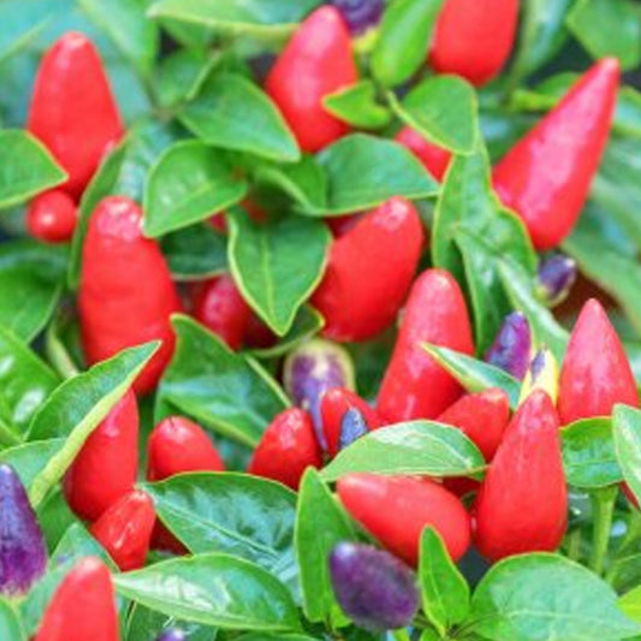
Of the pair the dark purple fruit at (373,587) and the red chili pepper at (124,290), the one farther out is the red chili pepper.
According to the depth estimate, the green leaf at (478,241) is 0.45 m from the camera.
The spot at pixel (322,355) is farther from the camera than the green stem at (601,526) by 0.06 m.
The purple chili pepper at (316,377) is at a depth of 0.46 m.
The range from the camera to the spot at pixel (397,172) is 0.46 m.
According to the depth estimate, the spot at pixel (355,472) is 0.38 m from the camera.
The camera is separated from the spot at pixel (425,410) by 0.42 m.
